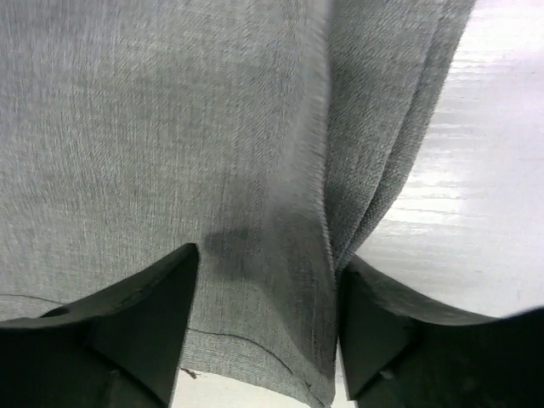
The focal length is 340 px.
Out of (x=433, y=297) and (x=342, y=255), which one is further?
(x=433, y=297)

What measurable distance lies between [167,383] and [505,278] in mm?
155

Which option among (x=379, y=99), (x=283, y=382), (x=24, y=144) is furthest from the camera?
(x=283, y=382)

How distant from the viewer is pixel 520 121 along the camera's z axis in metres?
0.135

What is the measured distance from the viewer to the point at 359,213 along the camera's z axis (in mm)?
140

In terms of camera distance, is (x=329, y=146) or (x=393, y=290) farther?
(x=329, y=146)

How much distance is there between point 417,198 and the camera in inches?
5.84

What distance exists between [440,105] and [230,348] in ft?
0.502

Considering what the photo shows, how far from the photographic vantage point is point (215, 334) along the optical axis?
17.7 centimetres

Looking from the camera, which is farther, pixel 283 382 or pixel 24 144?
pixel 283 382

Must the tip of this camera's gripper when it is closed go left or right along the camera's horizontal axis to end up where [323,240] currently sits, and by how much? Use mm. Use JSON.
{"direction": "right", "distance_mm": 26}

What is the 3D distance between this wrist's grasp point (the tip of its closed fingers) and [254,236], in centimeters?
1.0

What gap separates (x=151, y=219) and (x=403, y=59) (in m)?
0.128

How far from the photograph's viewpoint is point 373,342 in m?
0.089

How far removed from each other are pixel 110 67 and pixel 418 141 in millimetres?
132

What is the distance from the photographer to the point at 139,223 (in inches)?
6.34

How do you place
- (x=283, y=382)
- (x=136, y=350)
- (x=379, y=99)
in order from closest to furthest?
1. (x=136, y=350)
2. (x=379, y=99)
3. (x=283, y=382)

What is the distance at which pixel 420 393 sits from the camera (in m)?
0.065

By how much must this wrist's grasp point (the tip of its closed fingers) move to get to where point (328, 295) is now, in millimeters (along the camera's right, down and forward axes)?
(28, 17, -11)

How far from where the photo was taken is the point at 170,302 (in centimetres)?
11.6

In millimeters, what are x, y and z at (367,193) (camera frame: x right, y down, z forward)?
(39, -5, 138)

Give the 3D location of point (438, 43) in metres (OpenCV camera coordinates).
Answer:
(0.062, -0.061, 0.125)

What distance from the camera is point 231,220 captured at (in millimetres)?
157

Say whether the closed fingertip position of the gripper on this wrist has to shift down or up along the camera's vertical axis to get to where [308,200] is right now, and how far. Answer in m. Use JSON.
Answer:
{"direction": "up", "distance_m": 0.022}

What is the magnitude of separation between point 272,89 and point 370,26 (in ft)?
0.143

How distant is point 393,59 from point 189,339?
0.164 metres

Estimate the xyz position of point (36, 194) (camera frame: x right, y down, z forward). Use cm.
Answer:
(-11.6, -0.6, 16.2)
